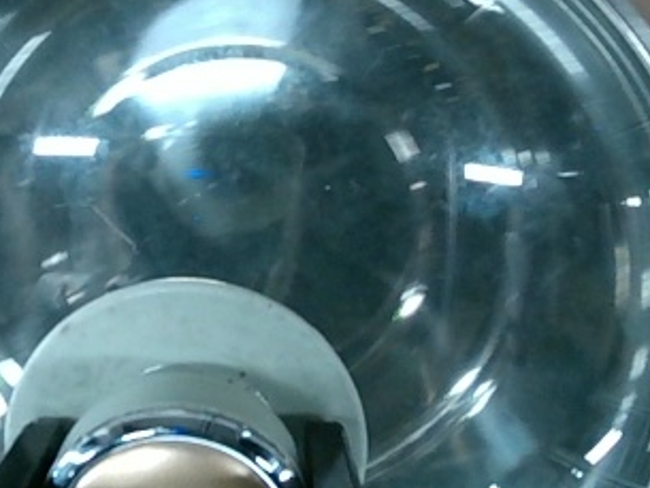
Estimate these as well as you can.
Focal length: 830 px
point x=508, y=269 depth estimate: 20.0 centimeters
range the lid at x=205, y=103 to point x=139, y=465: 8.4 centimeters
the lid at x=205, y=103 observed depth: 18.3 centimeters
point x=380, y=158 distance from viewpoint: 19.1 centimeters
lens-to-point x=37, y=96 distance: 18.2 centimeters
